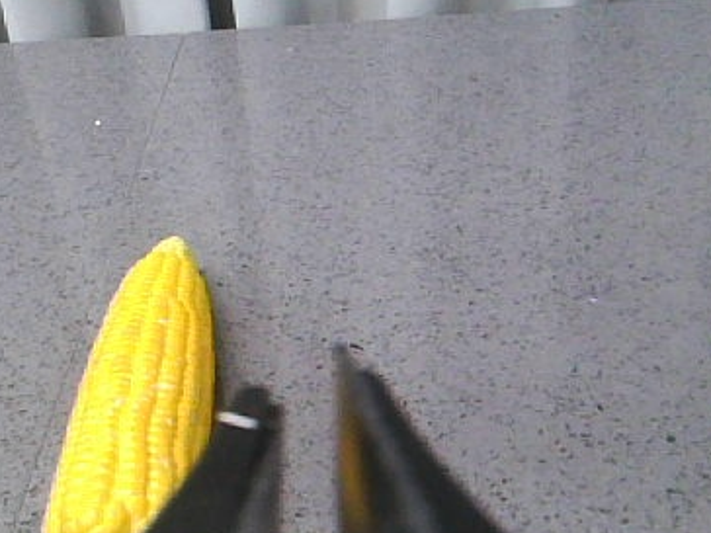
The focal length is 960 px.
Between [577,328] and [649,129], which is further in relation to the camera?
[649,129]

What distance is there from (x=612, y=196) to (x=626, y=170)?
0.086 feet

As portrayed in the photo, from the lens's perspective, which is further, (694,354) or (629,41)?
(629,41)

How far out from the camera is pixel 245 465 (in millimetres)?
99

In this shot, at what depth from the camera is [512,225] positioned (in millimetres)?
482

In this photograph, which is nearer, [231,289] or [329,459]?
[329,459]

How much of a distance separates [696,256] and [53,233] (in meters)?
0.316

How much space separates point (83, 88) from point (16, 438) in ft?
1.049

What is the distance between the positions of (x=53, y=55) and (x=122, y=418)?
0.443 meters

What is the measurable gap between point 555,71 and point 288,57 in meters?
0.180

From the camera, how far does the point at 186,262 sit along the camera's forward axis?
1.341ft

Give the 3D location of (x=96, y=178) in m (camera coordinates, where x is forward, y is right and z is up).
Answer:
(0.539, -0.148, 0.050)

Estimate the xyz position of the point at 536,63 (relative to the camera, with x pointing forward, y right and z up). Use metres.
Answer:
(0.627, 0.117, 0.132)

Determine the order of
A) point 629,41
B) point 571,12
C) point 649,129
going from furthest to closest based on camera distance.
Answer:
point 571,12 > point 629,41 > point 649,129

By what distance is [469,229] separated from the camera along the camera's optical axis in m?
0.480

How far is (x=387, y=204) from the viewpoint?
1.647 feet

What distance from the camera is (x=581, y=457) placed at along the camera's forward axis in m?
0.362

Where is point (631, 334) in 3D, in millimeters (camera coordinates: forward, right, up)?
(414, 114, -28)

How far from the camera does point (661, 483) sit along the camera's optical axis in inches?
13.84

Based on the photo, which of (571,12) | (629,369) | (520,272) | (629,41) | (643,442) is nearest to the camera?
(643,442)

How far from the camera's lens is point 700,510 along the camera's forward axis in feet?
1.122

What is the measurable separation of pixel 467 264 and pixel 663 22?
0.312 meters

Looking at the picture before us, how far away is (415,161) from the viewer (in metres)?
0.537
